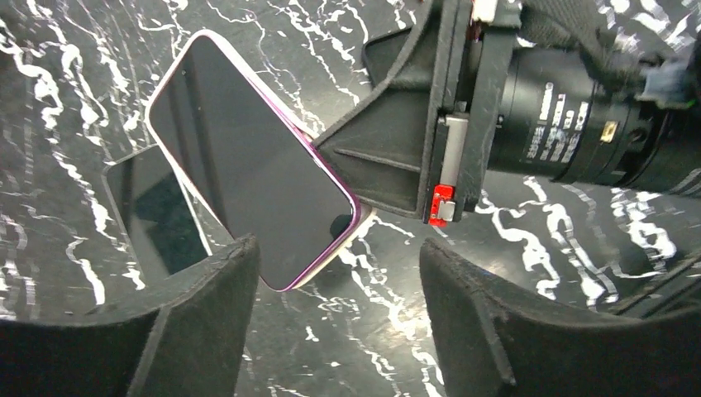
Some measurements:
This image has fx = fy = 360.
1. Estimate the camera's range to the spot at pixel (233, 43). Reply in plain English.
Relative to the camera, the spot at pixel (233, 43) sits at a depth of 37.9 centimeters.
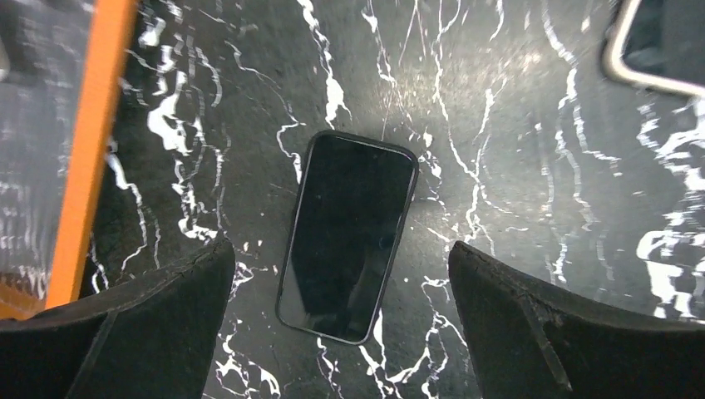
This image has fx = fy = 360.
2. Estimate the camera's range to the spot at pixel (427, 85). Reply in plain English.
Relative to the camera, the spot at pixel (427, 85) sits at a depth of 23.1 centimeters.
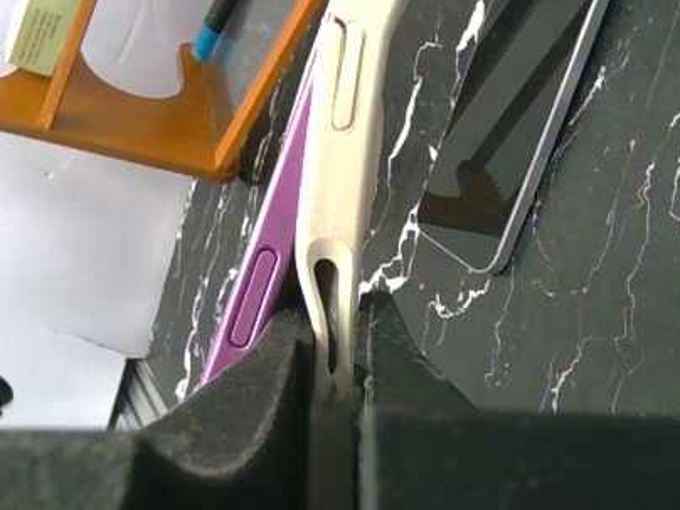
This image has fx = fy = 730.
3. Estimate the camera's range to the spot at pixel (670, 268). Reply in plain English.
Relative to the camera, the spot at pixel (670, 268) sits at a depth of 24.9 centimeters.
